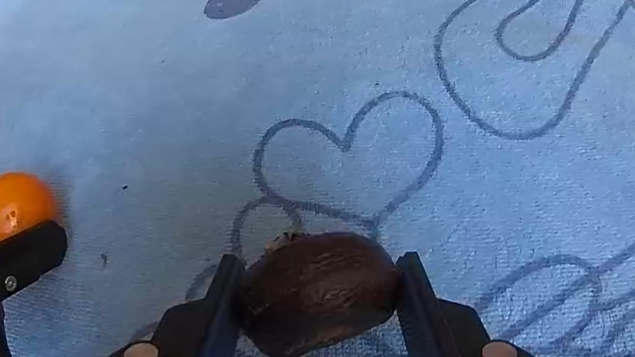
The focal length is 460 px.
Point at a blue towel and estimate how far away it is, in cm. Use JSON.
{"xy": [502, 81], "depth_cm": 19.8}
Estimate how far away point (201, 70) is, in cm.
22.9
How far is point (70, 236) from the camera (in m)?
0.170
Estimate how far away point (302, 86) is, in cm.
21.1
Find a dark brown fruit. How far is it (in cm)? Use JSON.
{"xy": [317, 291], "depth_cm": 9.7}
